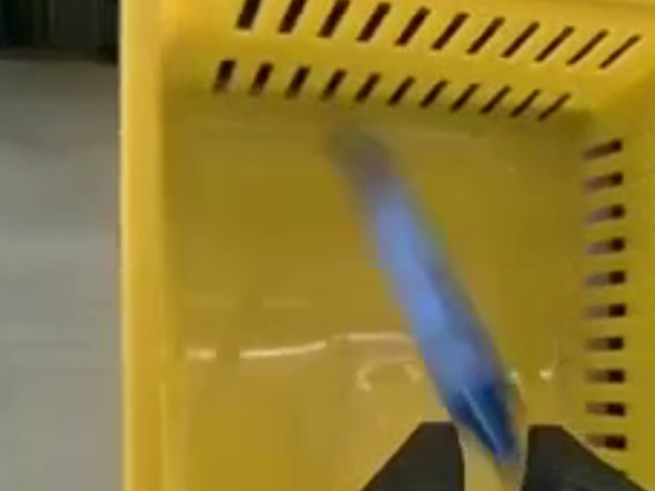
> Compute the depth of the surface at x=549, y=157 in camera coordinates. Answer in inches. Answer in JSON.
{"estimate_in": 8.4}
> Need depth of the surface at x=56, y=365 from the camera. Answer in inches. Answer in JSON.
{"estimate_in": 7.3}
> Of the two, the surface at x=148, y=206 and the surface at x=480, y=480, which is closest to the camera? Answer in JSON.
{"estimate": "surface at x=148, y=206"}
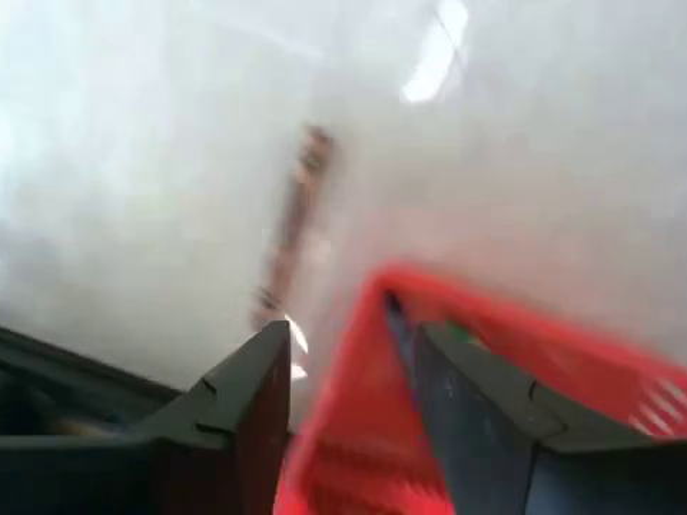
> Compute the depth of the brownish crayon at pixel x=296, y=215 in camera coordinates. Answer in inches. Answer in JSON.
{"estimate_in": 7.7}
> Need depth of the surface at x=201, y=342 from the camera. Answer in inches. Answer in JSON.
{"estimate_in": 8.6}
> Of the two, the surface at x=463, y=487 and the surface at x=574, y=136, which is closest to the camera? Answer in JSON.
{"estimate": "surface at x=463, y=487"}
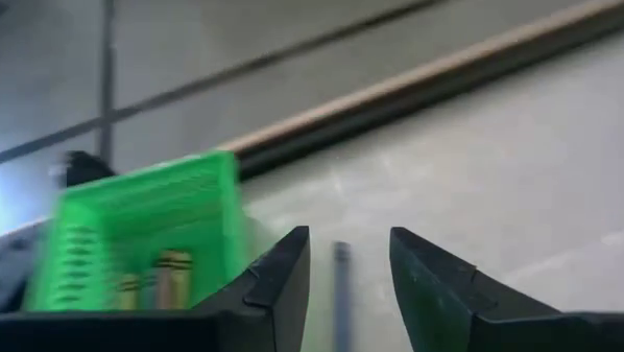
> Compute the depth of the surface at x=8, y=309 in camera coordinates. Answer in inches. Answer in JSON.
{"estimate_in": 8.7}
> Need depth of the thin grey-blue crayon at pixel x=341, y=289 from the camera. Answer in inches. Answer in JSON.
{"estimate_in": 8.1}
> Of the two, the bin at pixel x=140, y=242 and the surface at x=207, y=161, which is closest to the camera? Answer in JSON.
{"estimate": "surface at x=207, y=161"}
